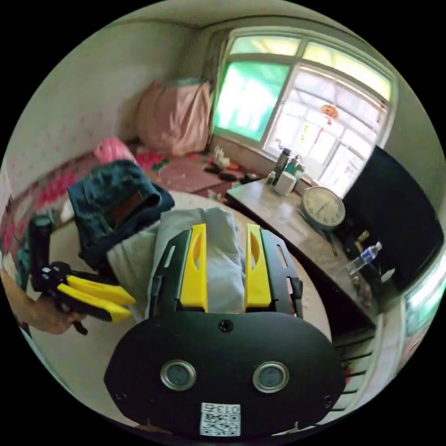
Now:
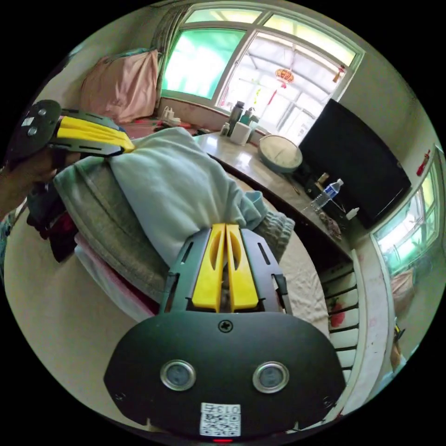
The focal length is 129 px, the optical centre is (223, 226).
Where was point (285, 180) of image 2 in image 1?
[325, 240]
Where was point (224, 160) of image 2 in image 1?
[264, 218]
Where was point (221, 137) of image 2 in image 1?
[266, 186]
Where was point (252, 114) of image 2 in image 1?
[297, 163]
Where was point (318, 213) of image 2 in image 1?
[352, 276]
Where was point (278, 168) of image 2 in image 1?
[319, 225]
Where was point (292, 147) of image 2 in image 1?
[335, 200]
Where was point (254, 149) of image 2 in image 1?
[297, 199]
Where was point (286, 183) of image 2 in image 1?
[325, 243]
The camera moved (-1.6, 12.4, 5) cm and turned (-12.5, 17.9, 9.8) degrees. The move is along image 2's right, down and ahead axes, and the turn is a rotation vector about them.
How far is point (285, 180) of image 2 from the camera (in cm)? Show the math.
In image 1: (325, 240)
Lens distortion: too large to triangulate
Depth by eye ≈ 75.4 cm
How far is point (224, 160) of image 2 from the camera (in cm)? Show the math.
In image 1: (264, 218)
Lens distortion: too large to triangulate
Depth by eye ≈ 58.9 cm
